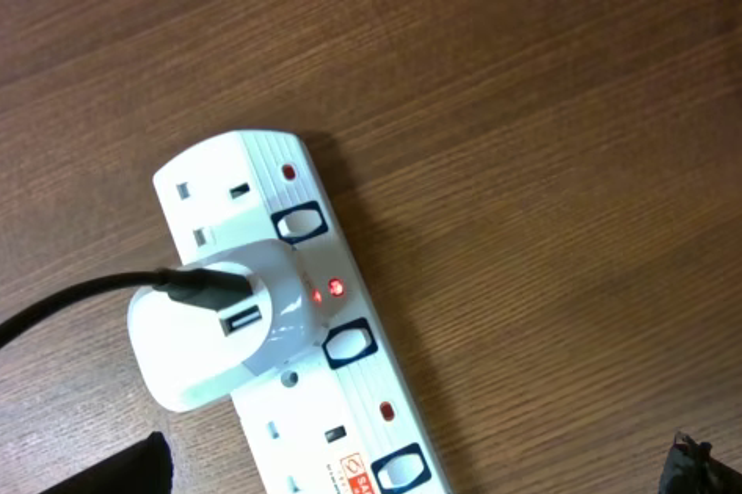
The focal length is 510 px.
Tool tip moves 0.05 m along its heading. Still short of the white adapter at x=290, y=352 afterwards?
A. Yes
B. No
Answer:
A
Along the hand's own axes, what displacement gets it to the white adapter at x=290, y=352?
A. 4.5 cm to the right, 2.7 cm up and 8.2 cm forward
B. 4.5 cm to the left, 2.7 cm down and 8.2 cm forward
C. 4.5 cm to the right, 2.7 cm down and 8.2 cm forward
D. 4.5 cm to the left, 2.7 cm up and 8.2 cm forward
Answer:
B
